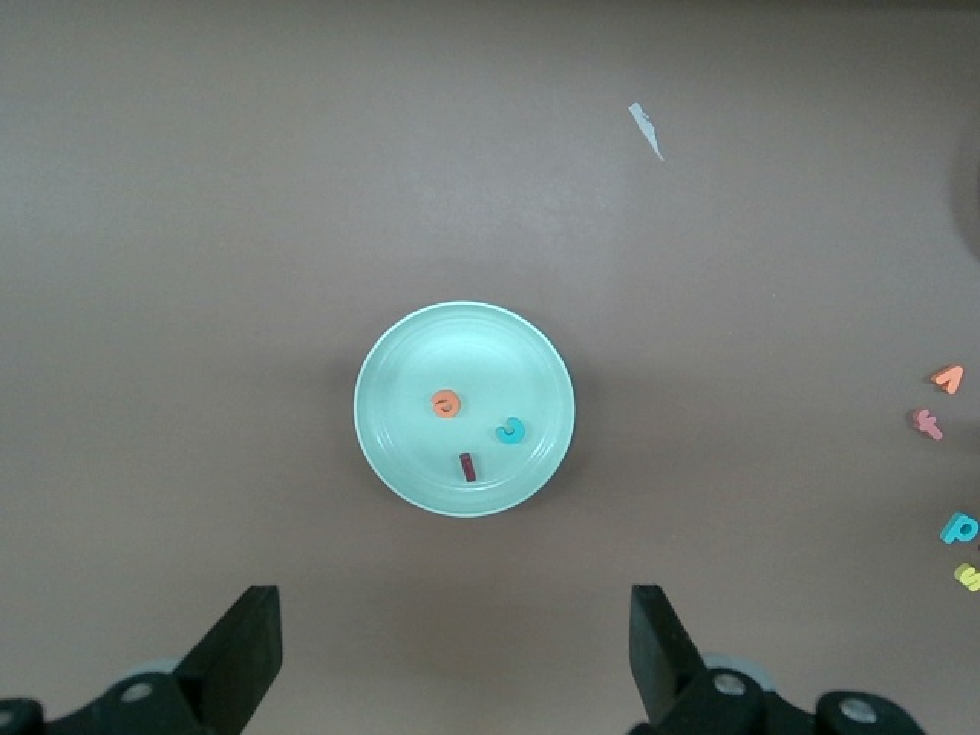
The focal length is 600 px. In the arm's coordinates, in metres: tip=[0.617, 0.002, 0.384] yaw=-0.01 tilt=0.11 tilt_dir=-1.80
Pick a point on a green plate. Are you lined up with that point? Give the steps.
Green plate: at (475, 351)
Going straight down, the gripper lands at: (493, 360)
Gap right in the picture ~ -0.016 m
Gap up in the picture ~ 0.008 m
Picture right, in the arm's axes = (cos(yaw), sin(yaw)) = (cos(-0.01), sin(-0.01)) = (1.000, -0.010)
Picture up, in the arm's axes = (-sin(yaw), cos(yaw)) = (0.010, 1.000)
Move = gap right * picture right + gap up * picture up = -0.016 * (1.000, -0.010) + 0.008 * (0.010, 1.000) = (-0.016, 0.008) m
Target = tip + move = (0.617, 0.002) + (-0.016, 0.008) = (0.601, 0.010) m
Length of the move = sqrt((-0.016)**2 + 0.008**2) = 0.018 m
Lined up (within 0.02 m)? 0.018 < 0.02, so yes
